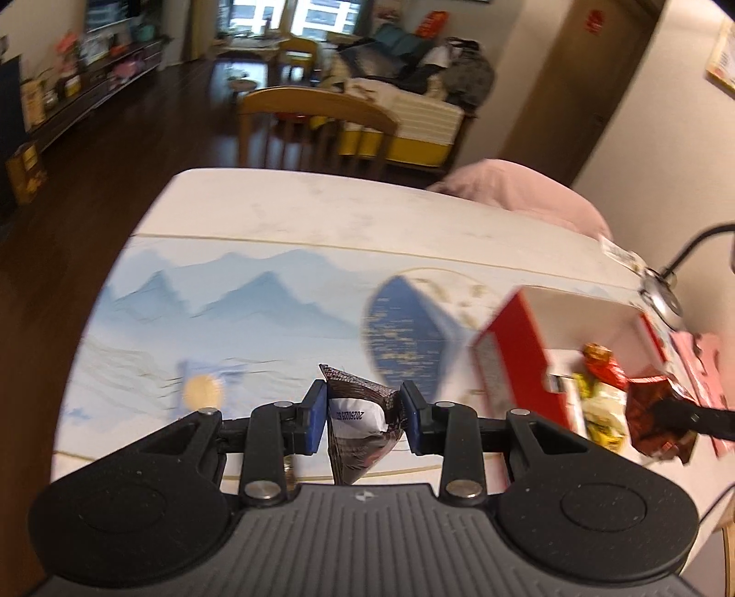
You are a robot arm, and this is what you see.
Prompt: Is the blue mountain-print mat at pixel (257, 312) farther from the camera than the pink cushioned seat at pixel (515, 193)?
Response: No.

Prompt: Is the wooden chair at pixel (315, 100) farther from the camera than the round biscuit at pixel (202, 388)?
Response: Yes.

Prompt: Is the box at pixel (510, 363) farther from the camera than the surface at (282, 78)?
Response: No.

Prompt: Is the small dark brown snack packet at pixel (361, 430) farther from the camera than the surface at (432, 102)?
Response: No.

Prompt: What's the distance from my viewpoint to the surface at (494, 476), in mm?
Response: 285

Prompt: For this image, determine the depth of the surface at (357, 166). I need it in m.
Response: 1.981

